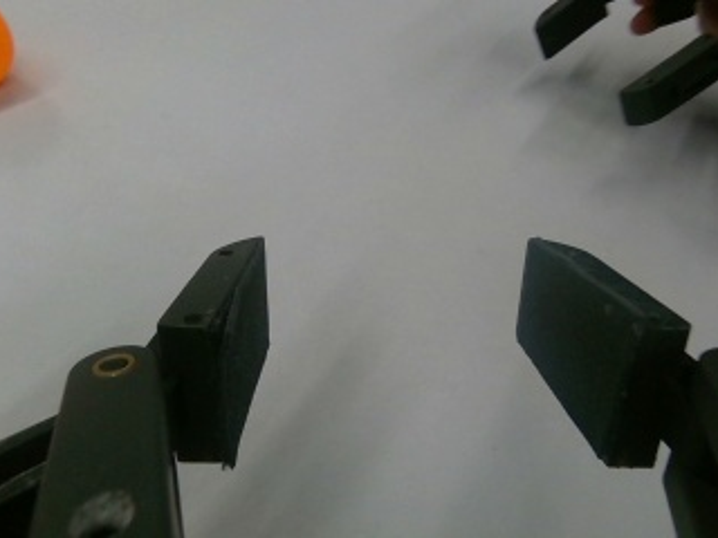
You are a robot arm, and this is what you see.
Depth reading at the spot at pixel 252,61 in millimetres? Just the number.
=> 247
which is deeper the spot at pixel 236,207 or the spot at pixel 272,52
=> spot at pixel 272,52
I'd like to know the distance between the spot at pixel 252,61 and the spot at pixel 28,57. Give it in millimetres. Just the number.
=> 102
is the spot at pixel 689,254 nearer to camera compared to the spot at pixel 606,142
Reply YES or NO.
=> YES
Which is closer: the spot at pixel 153,25, the spot at pixel 28,57?
=> spot at pixel 28,57
how far is it the spot at pixel 272,52 to the spot at pixel 236,207
Give it in millimetres. Just the number.
=> 113
Tell me how far it is between the spot at pixel 606,142 and the spot at pixel 153,25. Give it in millimetres. Just the number.
=> 248
